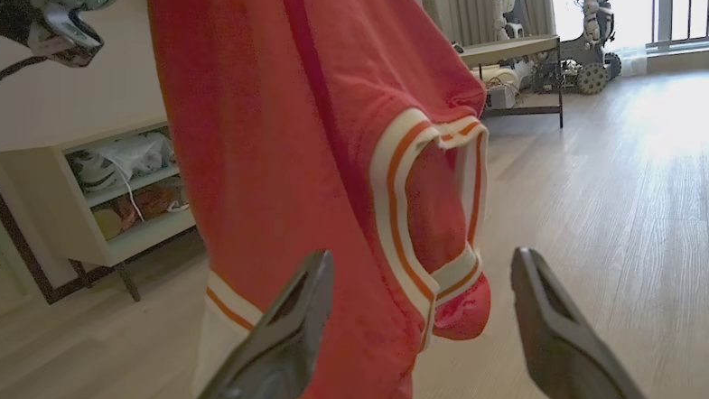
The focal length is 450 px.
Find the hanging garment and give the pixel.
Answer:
[293,93]

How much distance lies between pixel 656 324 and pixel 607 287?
5.71 inches

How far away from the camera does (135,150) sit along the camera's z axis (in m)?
1.591

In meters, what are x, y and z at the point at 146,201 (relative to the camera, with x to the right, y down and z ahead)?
(-0.707, 0.007, 1.661)

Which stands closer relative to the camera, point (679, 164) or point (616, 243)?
point (616, 243)

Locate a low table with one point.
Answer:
(515, 51)

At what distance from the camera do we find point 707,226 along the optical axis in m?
1.054

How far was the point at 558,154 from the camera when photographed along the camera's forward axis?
1.816 meters

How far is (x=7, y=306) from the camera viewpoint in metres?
1.712

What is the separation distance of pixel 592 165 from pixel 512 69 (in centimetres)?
172.9

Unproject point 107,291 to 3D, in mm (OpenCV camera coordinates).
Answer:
(-804, 302, 1610)

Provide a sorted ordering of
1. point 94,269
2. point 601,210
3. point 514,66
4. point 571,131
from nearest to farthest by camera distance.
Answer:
point 601,210, point 94,269, point 571,131, point 514,66

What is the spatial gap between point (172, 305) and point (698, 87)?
2885 millimetres

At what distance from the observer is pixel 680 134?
1.712m

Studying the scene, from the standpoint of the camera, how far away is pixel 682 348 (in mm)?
726

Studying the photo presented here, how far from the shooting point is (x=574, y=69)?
2865mm

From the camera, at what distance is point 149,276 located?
5.353 ft

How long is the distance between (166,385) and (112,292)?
2.256 ft

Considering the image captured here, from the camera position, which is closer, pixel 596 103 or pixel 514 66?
pixel 596 103
